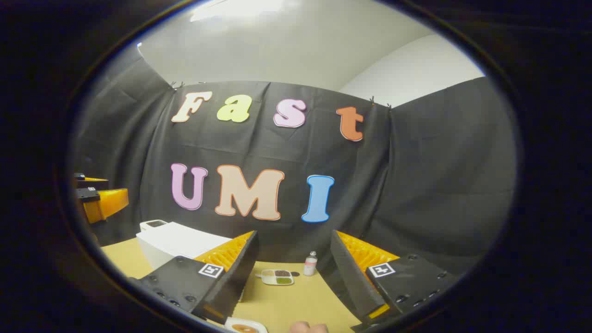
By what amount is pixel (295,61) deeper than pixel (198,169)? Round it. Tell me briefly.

36 inches more distance.

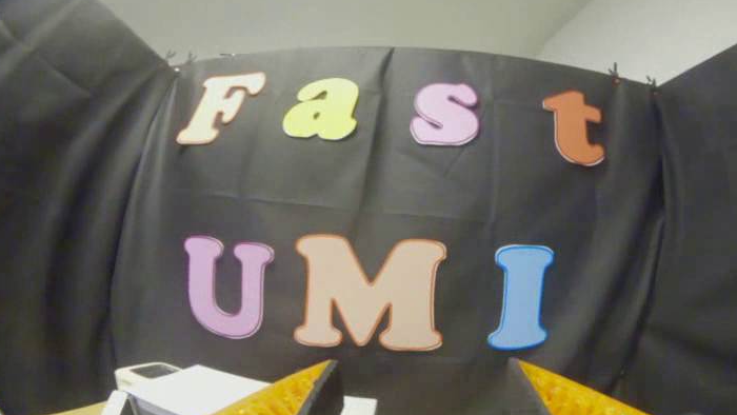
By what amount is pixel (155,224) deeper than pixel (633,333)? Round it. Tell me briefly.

10 inches more distance.

